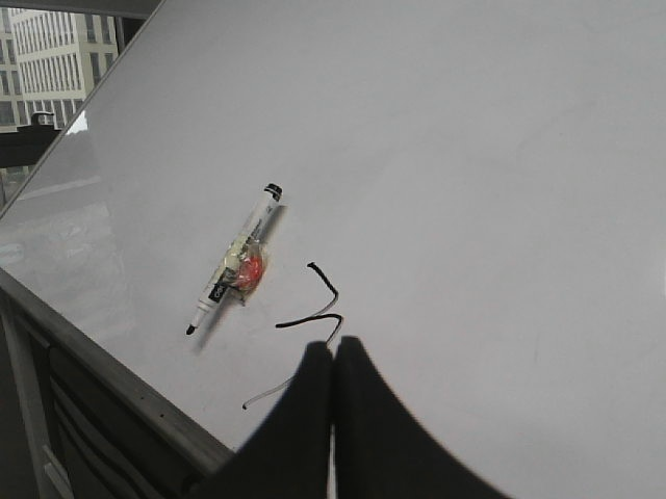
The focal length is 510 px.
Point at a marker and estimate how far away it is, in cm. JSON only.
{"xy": [251, 234], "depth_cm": 41.8}
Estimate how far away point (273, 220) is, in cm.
44.3
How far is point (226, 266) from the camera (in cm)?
40.9
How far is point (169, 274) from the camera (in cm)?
49.0
